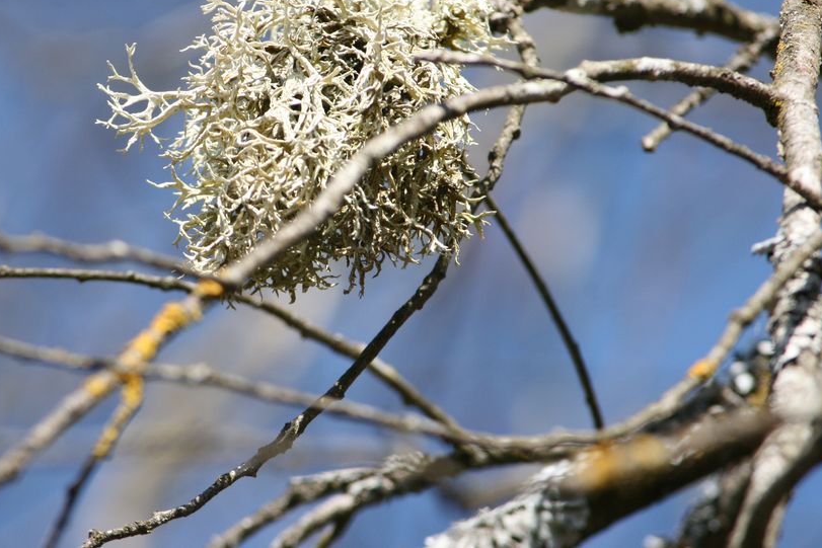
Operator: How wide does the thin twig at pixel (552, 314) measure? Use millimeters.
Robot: about 2 mm
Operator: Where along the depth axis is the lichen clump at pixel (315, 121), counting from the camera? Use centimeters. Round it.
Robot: about 23 cm
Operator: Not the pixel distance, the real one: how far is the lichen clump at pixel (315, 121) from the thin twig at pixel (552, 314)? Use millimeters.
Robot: about 72 mm
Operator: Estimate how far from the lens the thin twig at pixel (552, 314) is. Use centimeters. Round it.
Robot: about 28 cm
